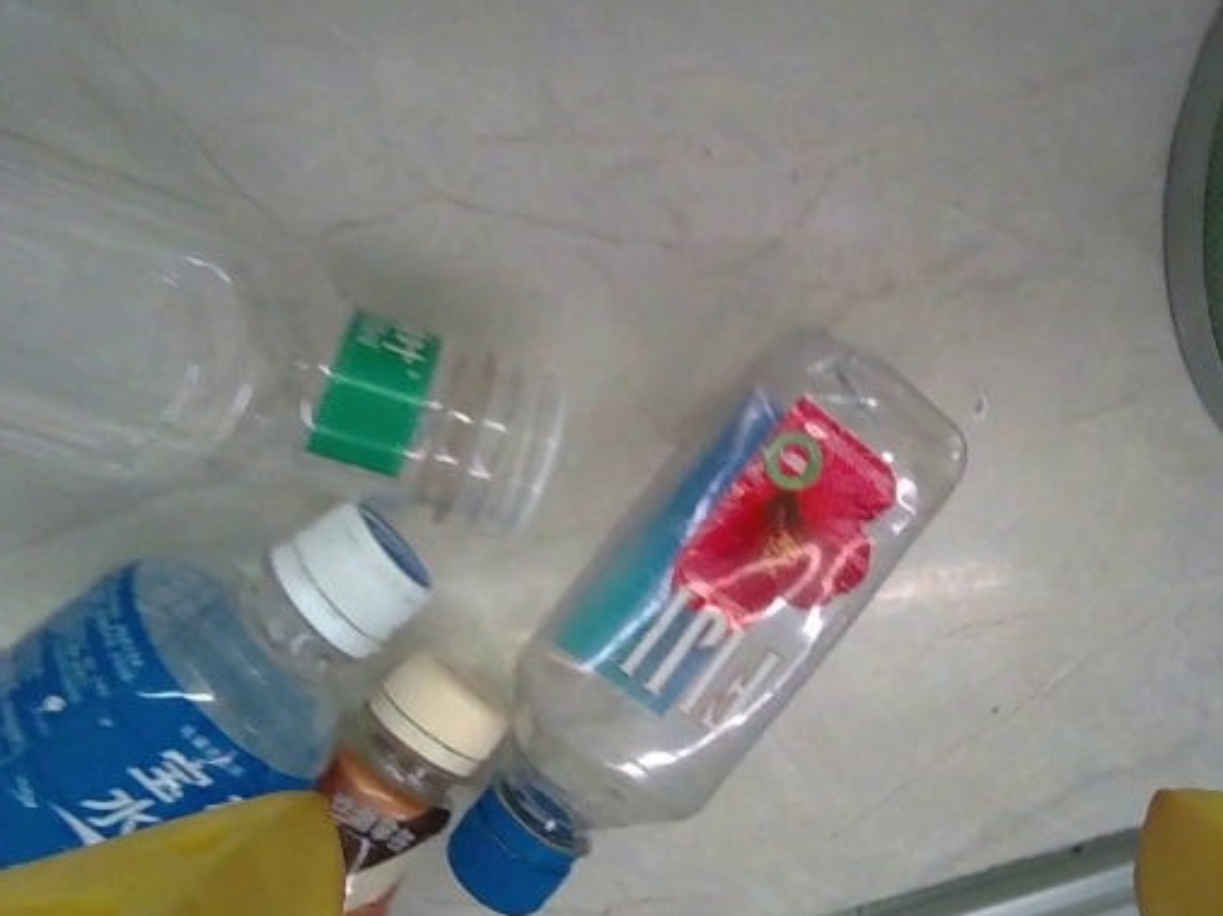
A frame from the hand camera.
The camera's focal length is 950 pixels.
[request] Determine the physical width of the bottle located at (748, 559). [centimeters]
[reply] Around 5.7 centimeters, I'd say.
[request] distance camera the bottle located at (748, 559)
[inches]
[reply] Approximately 8.5 inches.
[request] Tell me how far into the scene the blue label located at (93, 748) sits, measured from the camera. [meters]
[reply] Roughly 0.176 meters.
